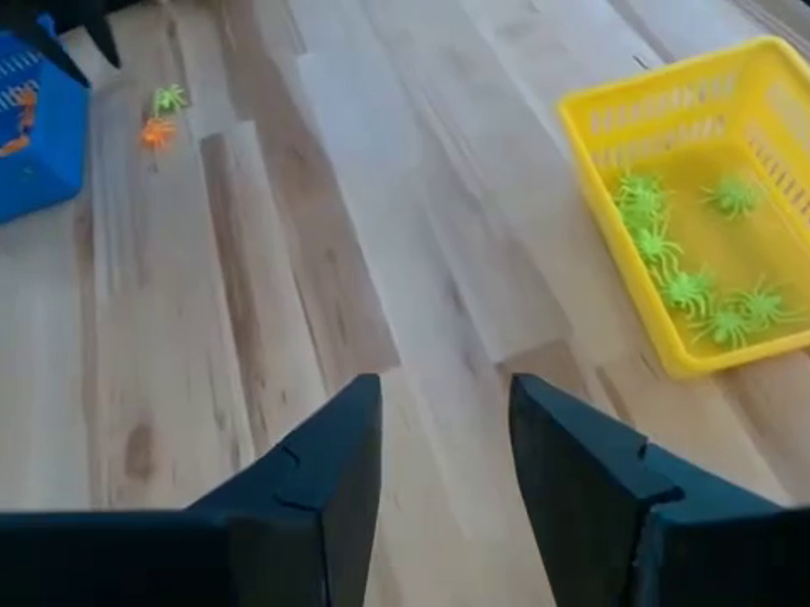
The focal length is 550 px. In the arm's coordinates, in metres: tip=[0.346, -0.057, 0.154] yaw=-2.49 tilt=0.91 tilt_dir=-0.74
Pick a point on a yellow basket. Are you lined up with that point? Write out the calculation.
Yellow basket: at (727, 114)
Where the gripper would land if lowered vertically: (510, 524)
Error right in the image ≈ 0.137 m
Error up in the image ≈ 0.199 m
Image right, in the arm's axes = (cos(yaw), sin(yaw)) = (cos(-2.49), sin(-2.49)) = (-0.795, -0.606)
Image up, in the arm's axes = (-sin(yaw), cos(yaw)) = (0.606, -0.795)
Move = error right × image right + error up × image up = 0.137 × (-0.795, -0.606) + 0.199 × (0.606, -0.795) = (0.012, -0.241) m
Goal = tip + move = (0.346, -0.057) + (0.012, -0.241) = (0.358, -0.298) m
Length of the move = √(0.012² + (-0.241)²) = 0.241 m
Lined up (within 0.02 m)? 0.241 ≥ 0.02, so no
